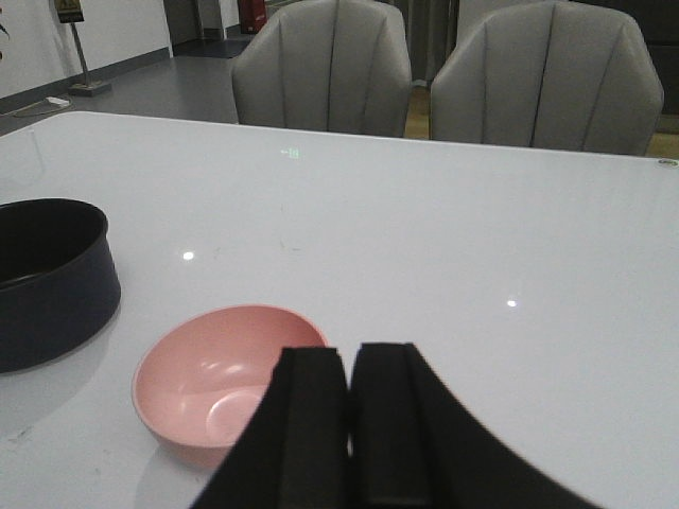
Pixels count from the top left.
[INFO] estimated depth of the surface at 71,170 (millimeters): 824
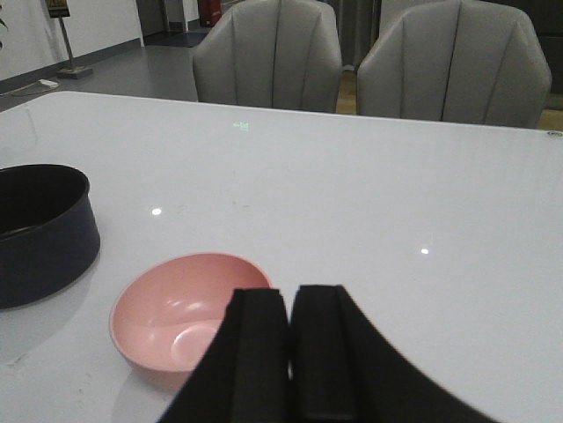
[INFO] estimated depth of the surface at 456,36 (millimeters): 1204
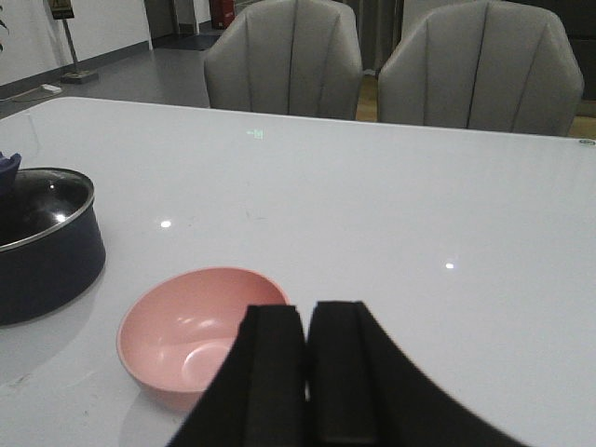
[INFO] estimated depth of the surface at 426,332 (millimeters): 423
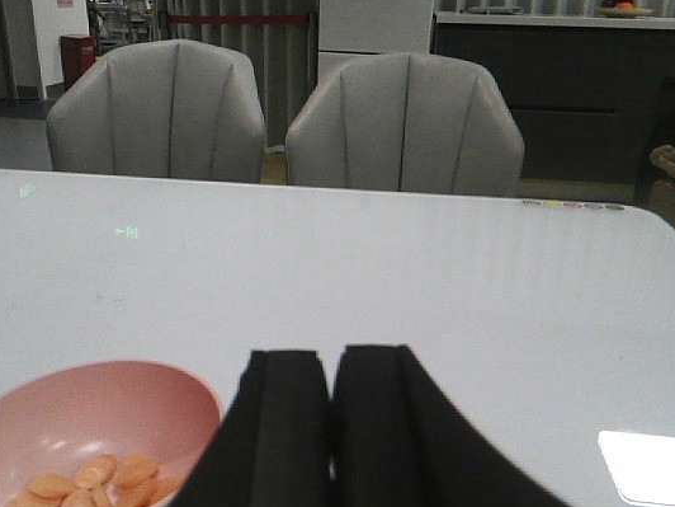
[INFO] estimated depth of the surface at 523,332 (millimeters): 554
